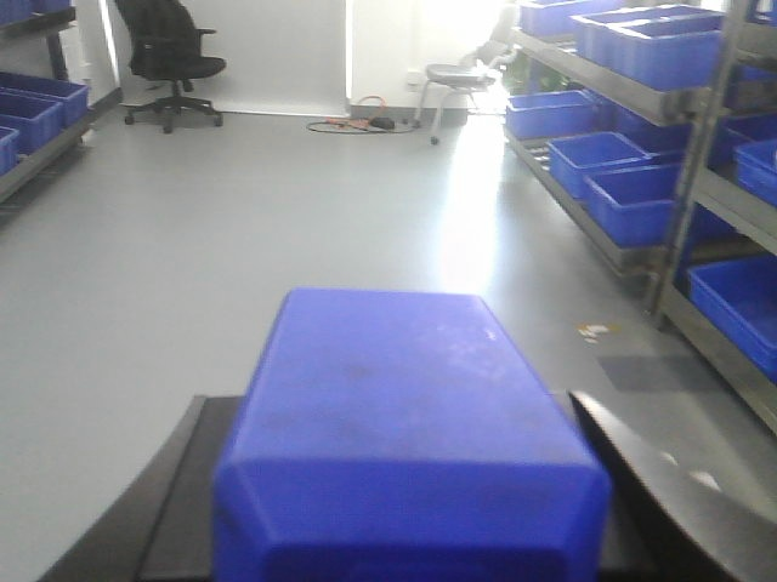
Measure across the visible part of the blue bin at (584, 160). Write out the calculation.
Physical span ≈ 35.5 cm
Endpoints: (555, 179), (624, 137)
Apparent span = √((624 − 555)² + (179 − 137)²) = 81 px
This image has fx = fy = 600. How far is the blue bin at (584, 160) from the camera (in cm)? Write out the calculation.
Distance from the camera = focal length × physical span / apparent span = 600 × 35.5 / 81 = 263.0 cm
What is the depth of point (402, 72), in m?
4.414
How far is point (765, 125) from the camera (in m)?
1.769
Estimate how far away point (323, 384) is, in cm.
8.4
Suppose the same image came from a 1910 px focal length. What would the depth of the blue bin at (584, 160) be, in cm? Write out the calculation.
Distance from the camera = focal length × physical span / apparent span = 1910 × 35.5 / 81 = 837.1 cm
